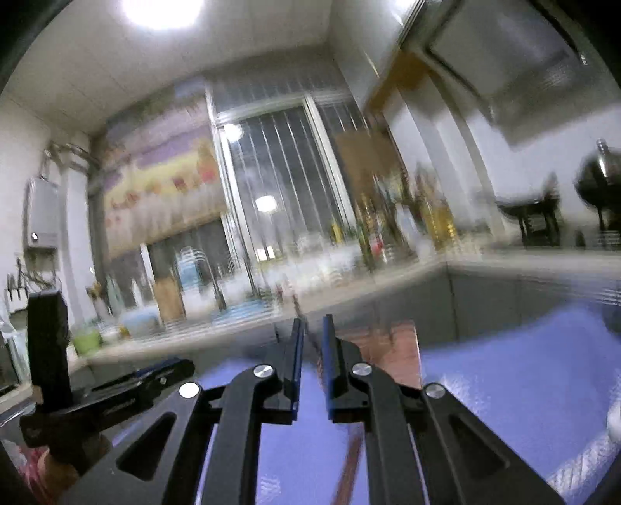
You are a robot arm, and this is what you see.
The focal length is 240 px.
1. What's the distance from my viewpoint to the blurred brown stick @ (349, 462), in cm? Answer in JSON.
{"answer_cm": 24.9}
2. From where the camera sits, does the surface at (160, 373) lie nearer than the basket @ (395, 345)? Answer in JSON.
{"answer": true}
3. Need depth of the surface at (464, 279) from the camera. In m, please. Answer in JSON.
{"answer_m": 0.803}
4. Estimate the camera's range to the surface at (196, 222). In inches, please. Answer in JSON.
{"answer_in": 55.1}
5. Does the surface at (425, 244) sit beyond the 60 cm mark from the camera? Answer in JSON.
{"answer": true}
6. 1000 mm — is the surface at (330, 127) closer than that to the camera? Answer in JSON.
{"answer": false}
